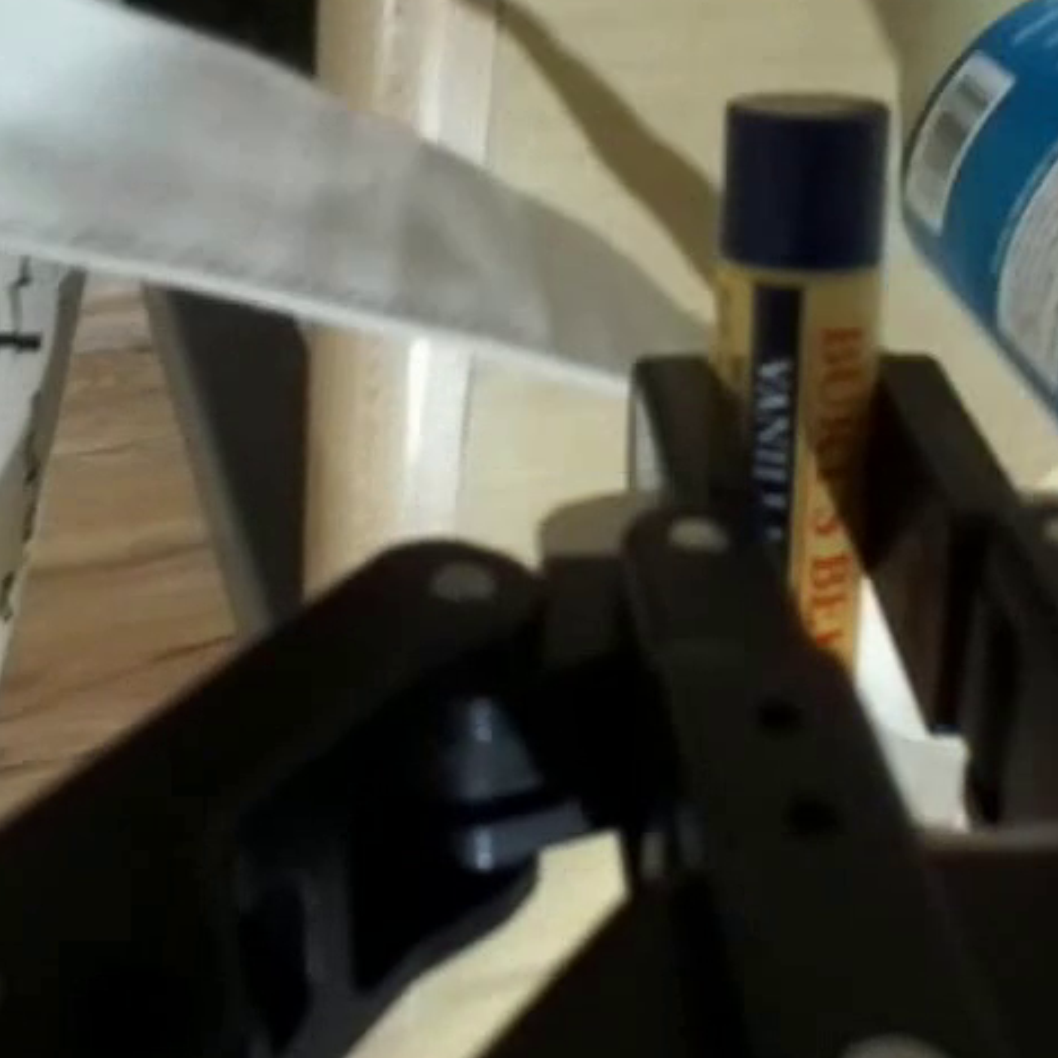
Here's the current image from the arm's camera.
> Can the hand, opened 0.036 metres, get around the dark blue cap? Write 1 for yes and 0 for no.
1
